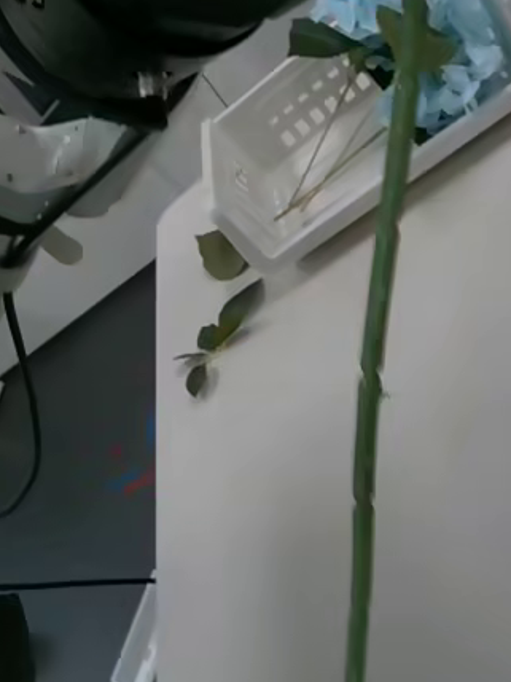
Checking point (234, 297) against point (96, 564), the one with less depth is point (234, 297).
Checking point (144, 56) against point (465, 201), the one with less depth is point (144, 56).
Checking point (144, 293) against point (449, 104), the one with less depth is point (449, 104).
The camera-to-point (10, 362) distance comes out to 3146 millimetres.
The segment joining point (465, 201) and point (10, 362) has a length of 2928 millimetres.
